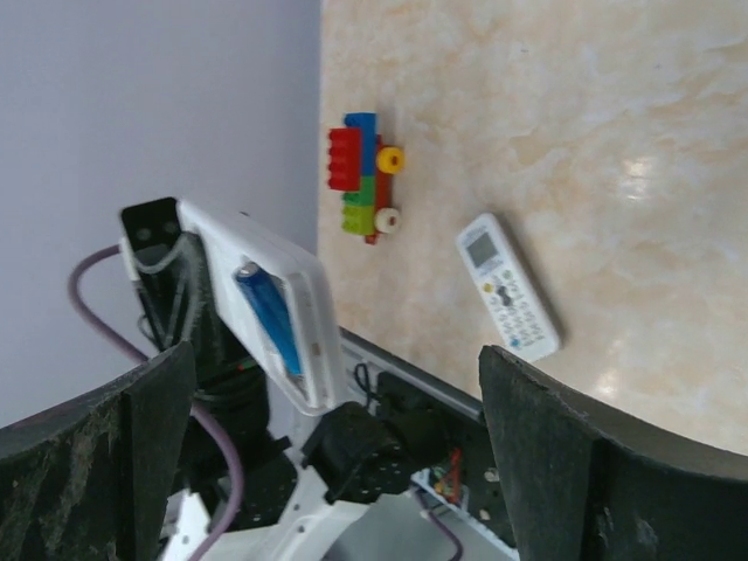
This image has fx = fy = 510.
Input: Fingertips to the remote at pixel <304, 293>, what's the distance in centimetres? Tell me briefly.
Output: About 2.0 cm straight-line.
